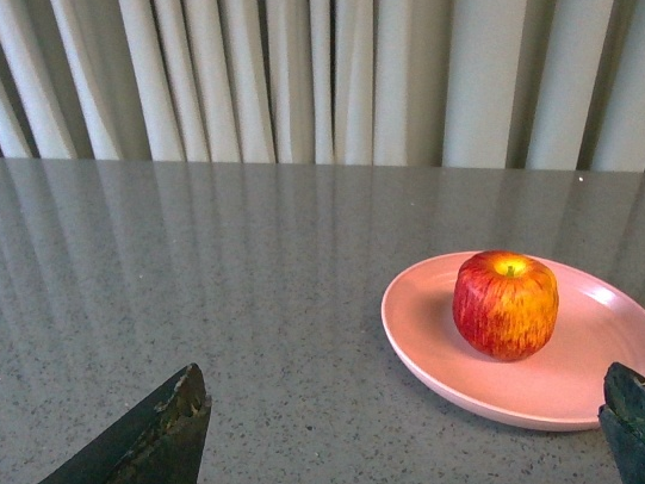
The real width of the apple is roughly 6.7 centimeters.
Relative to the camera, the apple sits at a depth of 29.6 centimeters.
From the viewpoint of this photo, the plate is 32.4 centimeters away.
